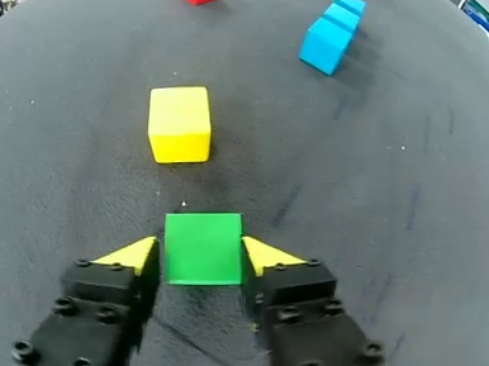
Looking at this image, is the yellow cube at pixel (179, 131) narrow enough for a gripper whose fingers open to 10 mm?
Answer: Nope
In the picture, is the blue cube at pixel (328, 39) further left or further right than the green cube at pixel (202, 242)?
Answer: Right
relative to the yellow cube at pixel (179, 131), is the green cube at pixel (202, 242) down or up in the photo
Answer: Down
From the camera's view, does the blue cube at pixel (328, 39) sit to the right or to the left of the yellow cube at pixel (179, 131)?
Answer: Right
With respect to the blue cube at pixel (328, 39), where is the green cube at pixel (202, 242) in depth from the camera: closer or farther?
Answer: Closer
